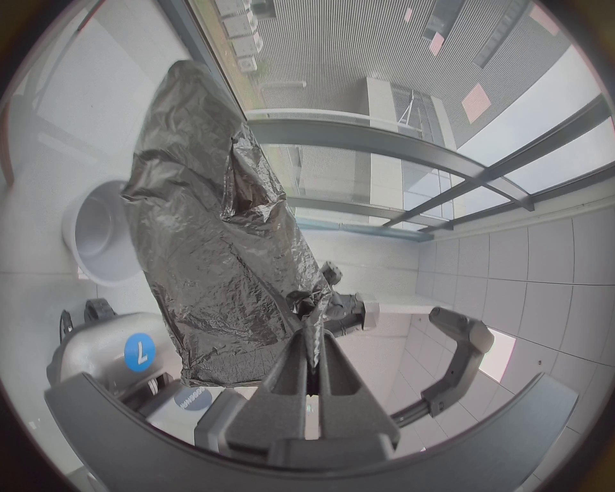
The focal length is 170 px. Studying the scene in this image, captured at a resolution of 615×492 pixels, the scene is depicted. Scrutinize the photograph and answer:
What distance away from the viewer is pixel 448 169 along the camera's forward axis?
2.768 feet

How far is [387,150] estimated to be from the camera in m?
0.855

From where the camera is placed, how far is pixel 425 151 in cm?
84.3

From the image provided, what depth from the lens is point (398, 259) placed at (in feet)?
11.765

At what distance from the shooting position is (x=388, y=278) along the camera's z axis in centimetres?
360.5

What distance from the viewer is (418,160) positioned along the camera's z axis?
86.8 centimetres

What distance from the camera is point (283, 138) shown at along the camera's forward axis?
896 millimetres
